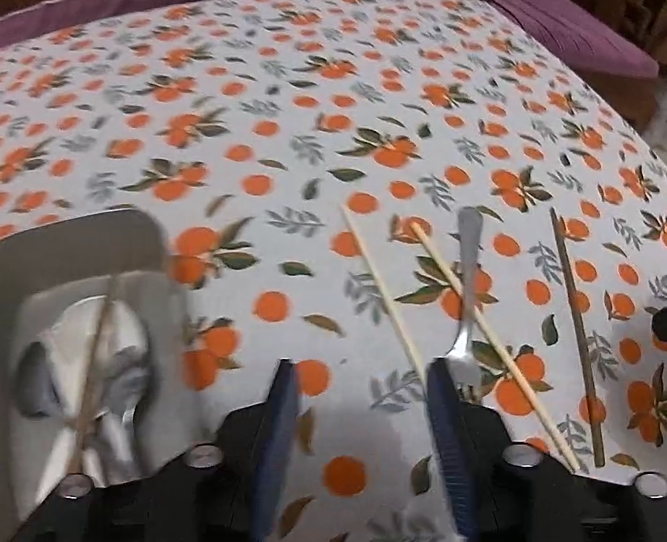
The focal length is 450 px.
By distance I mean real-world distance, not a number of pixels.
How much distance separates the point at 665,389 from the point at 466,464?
0.876 feet

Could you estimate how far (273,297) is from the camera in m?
0.265

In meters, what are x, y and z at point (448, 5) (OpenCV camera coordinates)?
(0.175, -0.420, 0.596)

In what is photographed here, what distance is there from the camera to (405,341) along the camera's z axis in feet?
0.836

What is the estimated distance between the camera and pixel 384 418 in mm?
226

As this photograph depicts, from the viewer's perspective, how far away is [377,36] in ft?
1.601

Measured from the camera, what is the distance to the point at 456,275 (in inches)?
11.25

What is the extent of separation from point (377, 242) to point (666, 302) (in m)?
0.245

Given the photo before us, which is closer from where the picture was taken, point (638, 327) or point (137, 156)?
point (638, 327)

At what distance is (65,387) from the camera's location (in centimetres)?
19.6

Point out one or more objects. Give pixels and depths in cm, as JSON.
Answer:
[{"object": "tray", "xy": [3, 290], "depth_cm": 21.6}, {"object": "dark chopstick", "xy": [580, 341], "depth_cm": 26.3}, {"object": "fork", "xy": [466, 305], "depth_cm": 27.0}]

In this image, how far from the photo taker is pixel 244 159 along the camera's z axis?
0.333 metres

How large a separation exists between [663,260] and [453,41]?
1.230 feet

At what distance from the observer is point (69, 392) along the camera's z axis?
19.6cm

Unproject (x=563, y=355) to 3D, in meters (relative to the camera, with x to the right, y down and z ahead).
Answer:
(0.147, 0.056, 0.256)

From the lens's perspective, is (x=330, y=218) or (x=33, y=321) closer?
(x=33, y=321)

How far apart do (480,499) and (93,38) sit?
0.615 meters

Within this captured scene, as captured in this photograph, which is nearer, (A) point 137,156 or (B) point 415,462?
(B) point 415,462
